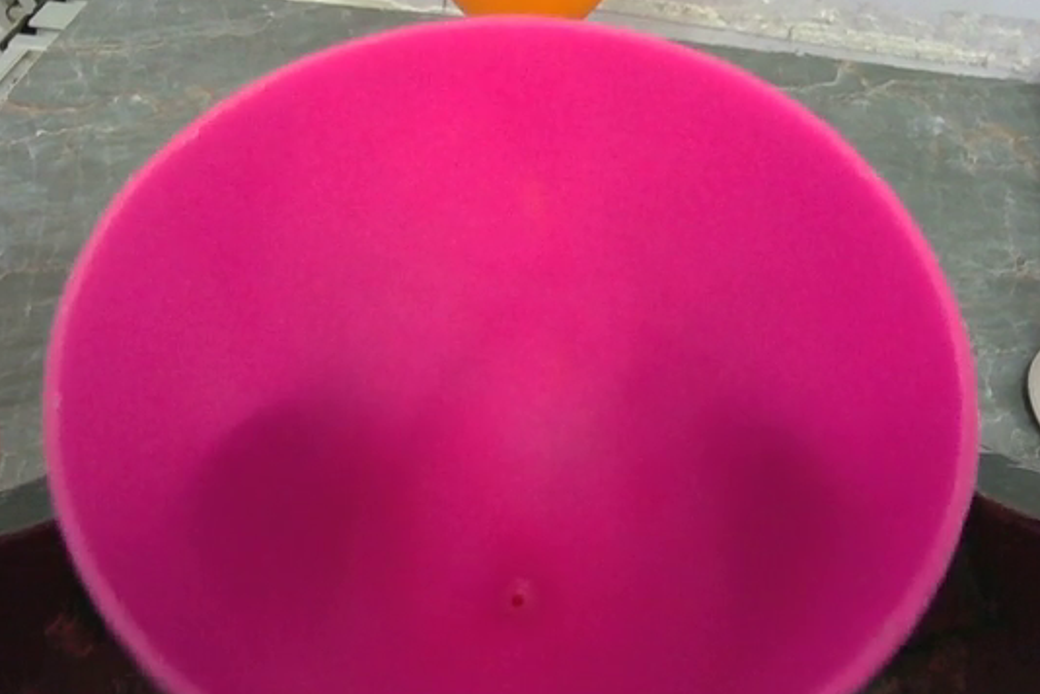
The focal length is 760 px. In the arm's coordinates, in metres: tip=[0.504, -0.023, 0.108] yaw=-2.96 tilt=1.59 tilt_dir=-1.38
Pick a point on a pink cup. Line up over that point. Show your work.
Pink cup: pixel (509, 388)
Where the gripper would land: (541, 367)
Gap right in the image ≈ -0.005 m
Gap up in the image ≈ -0.017 m
Image right, in the arm's axes = (cos(yaw), sin(yaw)) = (cos(-2.96), sin(-2.96)) = (-0.984, -0.181)
Image up, in the arm's axes = (-sin(yaw), cos(yaw)) = (0.181, -0.984)
Move = gap right · image right + gap up · image up = -0.005 · (-0.984, -0.181) + (-0.017) · (0.181, -0.984) = (0.002, 0.018) m
Target = tip + move = (0.504, -0.023) + (0.002, 0.018) = (0.506, -0.005) m
Length of the move = √(0.002² + 0.018²) = 0.018 m
Lined up to begin with (within 0.02 m)? 0.018 < 0.02, so yes
